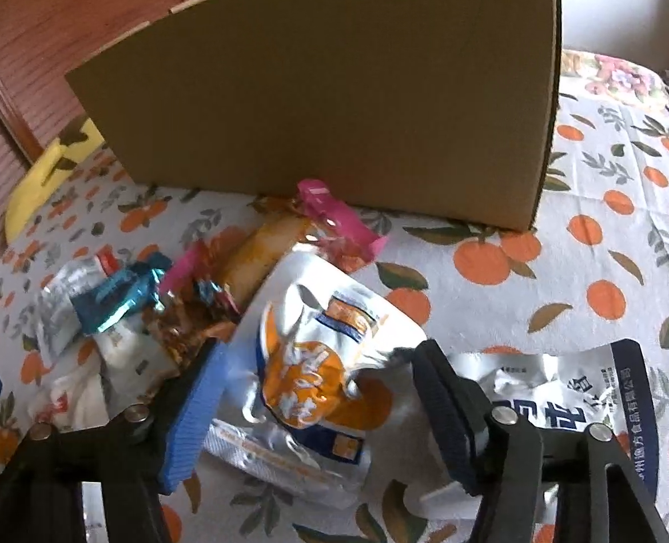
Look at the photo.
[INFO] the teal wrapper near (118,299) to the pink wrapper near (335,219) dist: 11.6 cm
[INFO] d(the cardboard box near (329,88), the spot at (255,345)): 10.3 cm
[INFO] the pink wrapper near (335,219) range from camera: 15.6 cm
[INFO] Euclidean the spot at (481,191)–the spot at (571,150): 10.3 cm
